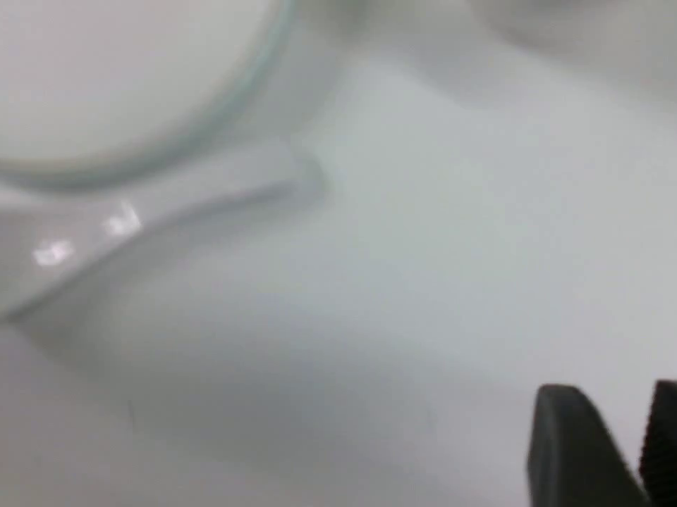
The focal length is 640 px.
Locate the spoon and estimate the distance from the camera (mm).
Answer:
[94, 233], 238 mm

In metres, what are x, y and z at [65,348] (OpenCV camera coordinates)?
(-0.097, 0.034, 0.236)

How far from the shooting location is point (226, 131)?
0.239m

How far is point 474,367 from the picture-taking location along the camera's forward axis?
0.238 m

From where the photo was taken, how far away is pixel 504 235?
239 mm

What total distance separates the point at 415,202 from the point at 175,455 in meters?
0.128

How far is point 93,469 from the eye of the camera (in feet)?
0.774

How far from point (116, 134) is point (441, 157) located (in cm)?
11.8

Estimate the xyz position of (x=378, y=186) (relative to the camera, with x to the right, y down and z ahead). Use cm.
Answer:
(1.5, -2.5, 23.9)

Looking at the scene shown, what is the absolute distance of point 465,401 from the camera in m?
0.237

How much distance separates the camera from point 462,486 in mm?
236

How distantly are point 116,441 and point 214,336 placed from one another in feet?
0.166

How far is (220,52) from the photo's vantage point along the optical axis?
0.776 ft

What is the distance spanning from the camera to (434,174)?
23.9cm

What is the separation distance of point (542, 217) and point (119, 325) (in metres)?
0.161
